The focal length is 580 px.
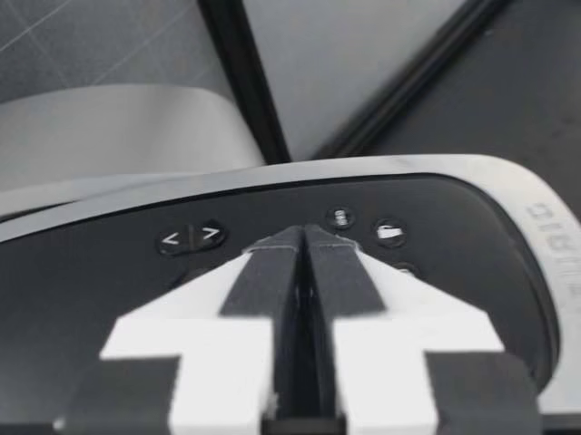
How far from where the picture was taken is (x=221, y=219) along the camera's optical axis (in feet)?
0.57

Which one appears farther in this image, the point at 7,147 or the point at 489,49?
the point at 489,49

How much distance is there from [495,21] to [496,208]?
433 millimetres

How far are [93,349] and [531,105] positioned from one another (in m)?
0.44

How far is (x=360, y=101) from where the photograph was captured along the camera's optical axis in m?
0.51

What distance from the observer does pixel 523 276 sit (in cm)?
17.0

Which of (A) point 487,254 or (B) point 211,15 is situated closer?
(A) point 487,254

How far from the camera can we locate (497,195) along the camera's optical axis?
0.609ft

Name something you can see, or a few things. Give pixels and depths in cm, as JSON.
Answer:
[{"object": "dark button panel", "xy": [362, 222], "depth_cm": 17.4}]

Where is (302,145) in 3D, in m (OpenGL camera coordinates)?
(-0.005, 0.055, -0.462)

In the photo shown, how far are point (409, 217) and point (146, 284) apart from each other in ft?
0.26

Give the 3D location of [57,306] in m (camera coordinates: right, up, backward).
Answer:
(-0.072, -0.027, -0.167)

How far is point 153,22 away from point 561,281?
250 mm

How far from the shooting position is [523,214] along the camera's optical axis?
183mm

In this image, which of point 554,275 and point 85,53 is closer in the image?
point 554,275

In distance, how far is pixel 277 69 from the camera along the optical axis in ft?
1.27

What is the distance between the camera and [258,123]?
15.83 inches

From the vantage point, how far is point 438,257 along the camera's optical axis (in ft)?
0.55
